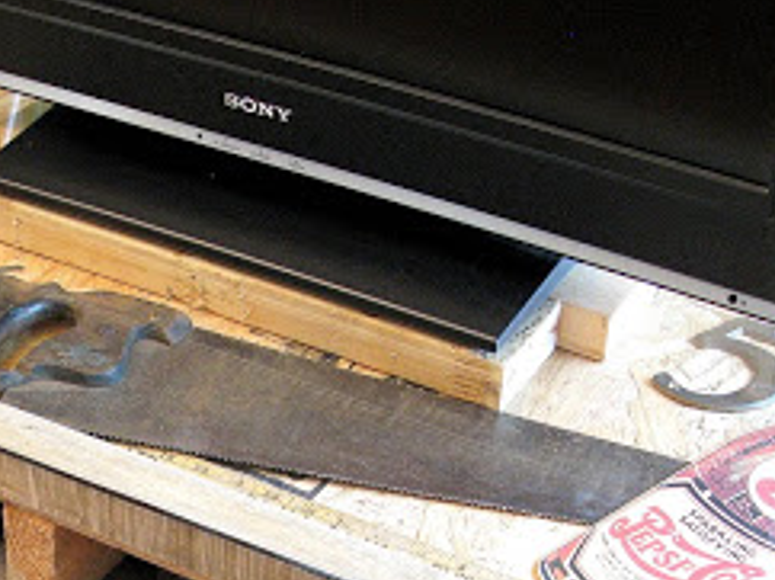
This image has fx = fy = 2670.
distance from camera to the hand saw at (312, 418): 1.78 m
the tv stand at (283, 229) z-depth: 1.87 m
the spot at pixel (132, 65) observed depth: 1.89 m
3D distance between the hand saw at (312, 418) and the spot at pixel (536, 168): 0.22 m
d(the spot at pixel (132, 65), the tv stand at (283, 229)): 0.16 m
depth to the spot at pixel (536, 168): 1.76 m
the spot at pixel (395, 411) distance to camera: 1.78 m
